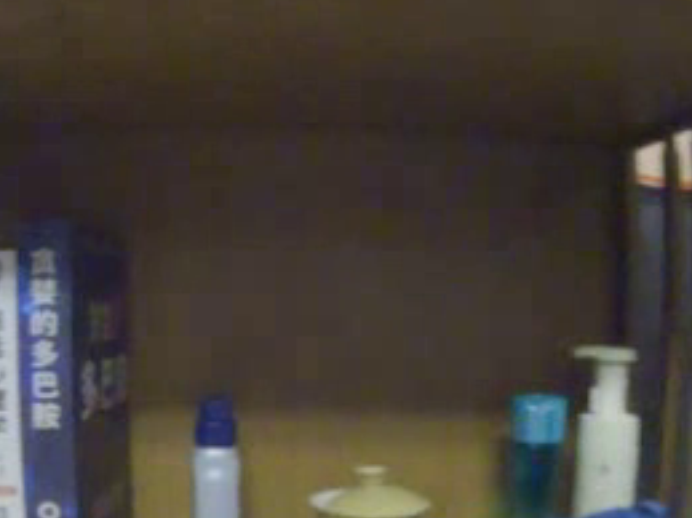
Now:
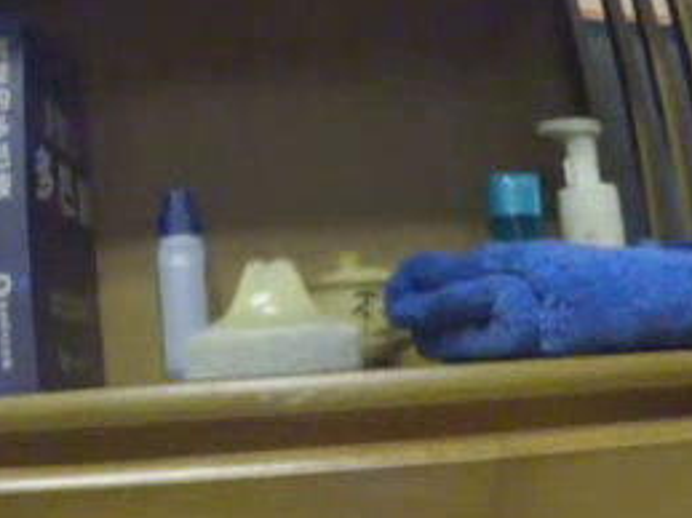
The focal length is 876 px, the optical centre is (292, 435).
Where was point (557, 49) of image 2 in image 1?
[607, 223]
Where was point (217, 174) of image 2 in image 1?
[255, 349]
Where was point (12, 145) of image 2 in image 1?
[58, 371]
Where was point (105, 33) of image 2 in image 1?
[151, 178]
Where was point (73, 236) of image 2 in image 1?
[111, 422]
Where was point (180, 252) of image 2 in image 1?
[215, 465]
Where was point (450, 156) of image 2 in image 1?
[483, 339]
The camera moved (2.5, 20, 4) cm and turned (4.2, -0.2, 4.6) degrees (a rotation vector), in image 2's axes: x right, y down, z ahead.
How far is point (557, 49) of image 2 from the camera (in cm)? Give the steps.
Same point in image 1: (607, 223)
Lens distortion: too large to triangulate
Depth by eye ≈ 63.8 cm
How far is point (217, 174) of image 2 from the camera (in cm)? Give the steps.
Same point in image 1: (255, 349)
Lens distortion: too large to triangulate
Depth by eye ≈ 63.6 cm
